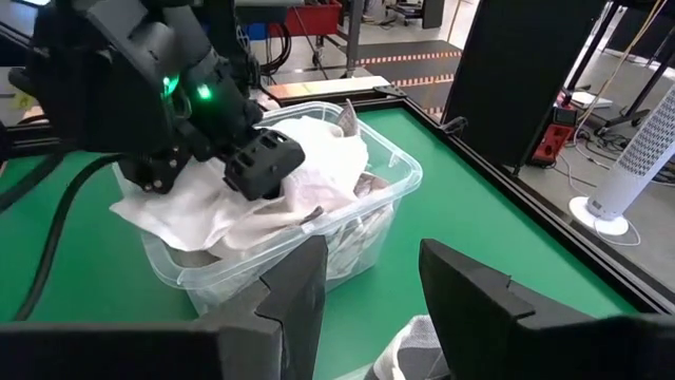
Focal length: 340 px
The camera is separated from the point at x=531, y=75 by 176cm.
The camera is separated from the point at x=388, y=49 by 383cm.
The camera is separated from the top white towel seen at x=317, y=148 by 31cm.
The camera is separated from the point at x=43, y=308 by 35cm.
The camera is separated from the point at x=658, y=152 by 157cm.
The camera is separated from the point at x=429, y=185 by 57cm.
